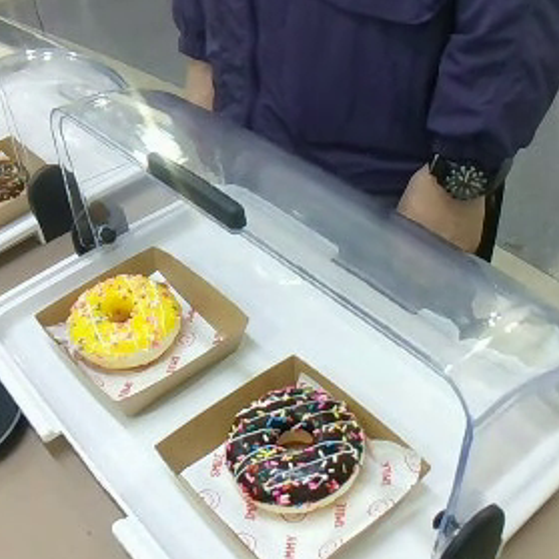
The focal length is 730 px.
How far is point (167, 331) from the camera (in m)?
0.55
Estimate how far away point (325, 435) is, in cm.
46.4
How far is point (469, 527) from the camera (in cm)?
37.5
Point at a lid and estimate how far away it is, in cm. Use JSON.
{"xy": [507, 353], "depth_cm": 33.4}
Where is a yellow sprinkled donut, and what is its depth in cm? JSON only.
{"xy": [125, 319], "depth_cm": 58.3}
